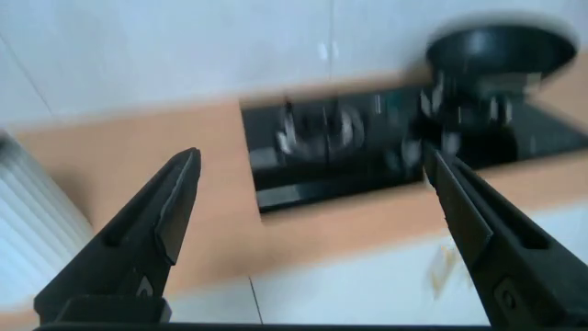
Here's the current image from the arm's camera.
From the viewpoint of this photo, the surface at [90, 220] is 500 millimeters away.
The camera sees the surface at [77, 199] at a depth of 535 millimeters.
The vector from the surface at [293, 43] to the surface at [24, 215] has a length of 682 millimeters.
